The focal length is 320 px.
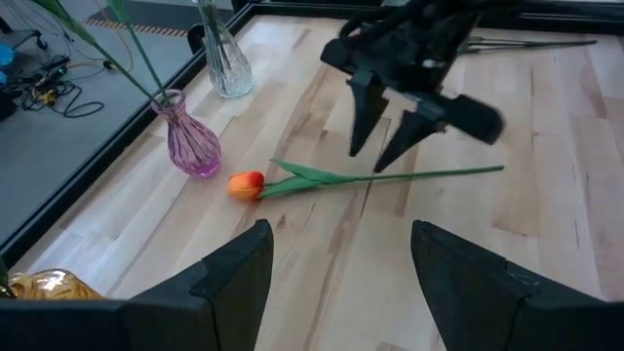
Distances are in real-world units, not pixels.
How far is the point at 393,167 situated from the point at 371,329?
0.19 metres

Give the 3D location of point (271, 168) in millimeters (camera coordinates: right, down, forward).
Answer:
(-56, -13, 410)

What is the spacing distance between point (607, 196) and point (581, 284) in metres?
0.12

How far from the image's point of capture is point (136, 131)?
0.48 meters

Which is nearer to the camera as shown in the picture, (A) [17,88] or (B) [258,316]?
(B) [258,316]

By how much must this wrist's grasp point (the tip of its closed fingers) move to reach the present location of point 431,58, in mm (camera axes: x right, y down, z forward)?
(87, -118, 152)

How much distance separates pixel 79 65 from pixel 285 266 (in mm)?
2861

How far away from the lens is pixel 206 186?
1.319 feet

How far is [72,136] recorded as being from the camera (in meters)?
1.85

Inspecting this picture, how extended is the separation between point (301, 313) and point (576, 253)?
10.58 inches

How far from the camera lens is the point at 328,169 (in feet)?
1.31

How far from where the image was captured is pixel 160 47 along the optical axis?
245.6 centimetres

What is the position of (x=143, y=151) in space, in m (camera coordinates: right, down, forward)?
(-0.248, -0.039, 0.456)

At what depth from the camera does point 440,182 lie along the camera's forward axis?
36.8cm

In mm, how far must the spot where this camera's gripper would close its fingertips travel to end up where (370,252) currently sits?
227

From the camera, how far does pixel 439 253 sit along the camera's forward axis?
0.09 m

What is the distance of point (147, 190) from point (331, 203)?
0.24 m

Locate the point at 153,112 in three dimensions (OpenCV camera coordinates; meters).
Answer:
(-0.257, -0.105, 0.500)

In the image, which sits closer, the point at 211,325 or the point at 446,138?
the point at 211,325

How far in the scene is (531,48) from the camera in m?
0.51

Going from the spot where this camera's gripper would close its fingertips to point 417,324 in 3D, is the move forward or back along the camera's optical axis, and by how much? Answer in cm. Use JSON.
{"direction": "forward", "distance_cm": 16.7}

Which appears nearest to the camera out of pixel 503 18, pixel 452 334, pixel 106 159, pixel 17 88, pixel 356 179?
pixel 452 334

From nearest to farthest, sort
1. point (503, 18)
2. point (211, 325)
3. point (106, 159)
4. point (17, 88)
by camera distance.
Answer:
point (211, 325) < point (106, 159) < point (503, 18) < point (17, 88)

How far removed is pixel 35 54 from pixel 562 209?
3.52 m

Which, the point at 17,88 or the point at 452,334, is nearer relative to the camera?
the point at 452,334

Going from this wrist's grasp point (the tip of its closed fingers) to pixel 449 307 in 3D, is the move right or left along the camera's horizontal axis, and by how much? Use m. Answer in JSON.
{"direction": "right", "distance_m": 0.025}

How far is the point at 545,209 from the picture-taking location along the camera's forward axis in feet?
1.09
